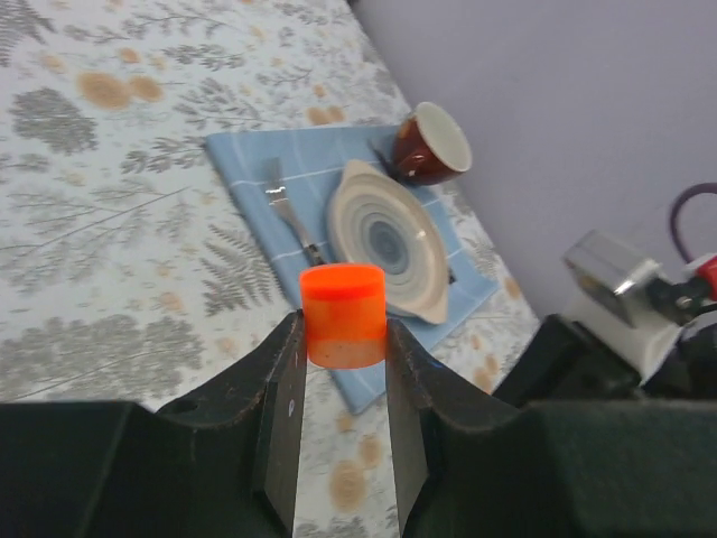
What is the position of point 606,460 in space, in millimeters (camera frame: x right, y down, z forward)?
(18, 13, 31)

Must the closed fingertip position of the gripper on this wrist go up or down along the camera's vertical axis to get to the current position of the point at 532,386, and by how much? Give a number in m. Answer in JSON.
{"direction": "down", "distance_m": 0.047}

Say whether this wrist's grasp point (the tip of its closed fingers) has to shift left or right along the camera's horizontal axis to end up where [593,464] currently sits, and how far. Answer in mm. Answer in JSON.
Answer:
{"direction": "right", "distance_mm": 19}

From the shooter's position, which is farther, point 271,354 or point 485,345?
point 485,345

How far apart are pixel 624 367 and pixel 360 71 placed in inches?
23.86

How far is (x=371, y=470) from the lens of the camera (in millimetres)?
406

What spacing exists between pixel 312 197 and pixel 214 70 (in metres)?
0.178

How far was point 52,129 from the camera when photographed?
34.3cm

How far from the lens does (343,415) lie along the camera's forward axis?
411 mm

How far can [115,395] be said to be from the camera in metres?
0.298

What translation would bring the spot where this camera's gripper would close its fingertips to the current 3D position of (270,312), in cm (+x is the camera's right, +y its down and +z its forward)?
(-7.2, 1.8, 25.6)

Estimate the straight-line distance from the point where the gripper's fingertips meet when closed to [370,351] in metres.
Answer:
0.015

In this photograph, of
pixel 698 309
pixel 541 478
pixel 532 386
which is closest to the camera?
pixel 541 478

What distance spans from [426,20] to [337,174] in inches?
15.39

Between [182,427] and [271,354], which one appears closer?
[182,427]

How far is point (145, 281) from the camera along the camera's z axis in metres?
0.343

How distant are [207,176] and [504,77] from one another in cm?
51.8

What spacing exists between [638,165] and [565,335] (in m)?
0.511

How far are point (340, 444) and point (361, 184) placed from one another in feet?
0.991

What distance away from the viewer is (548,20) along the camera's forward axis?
63.6cm

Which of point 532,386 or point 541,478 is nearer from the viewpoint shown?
point 541,478

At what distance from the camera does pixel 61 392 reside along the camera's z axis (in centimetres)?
27.8

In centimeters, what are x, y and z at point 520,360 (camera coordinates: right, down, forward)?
(10.3, 5.3, 26.4)

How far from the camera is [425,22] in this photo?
29.28 inches

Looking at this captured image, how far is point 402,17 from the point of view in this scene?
2.504 feet

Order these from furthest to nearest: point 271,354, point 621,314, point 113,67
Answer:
point 113,67 → point 621,314 → point 271,354

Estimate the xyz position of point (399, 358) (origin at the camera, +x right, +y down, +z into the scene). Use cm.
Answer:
(1.2, 2.0, 10.3)
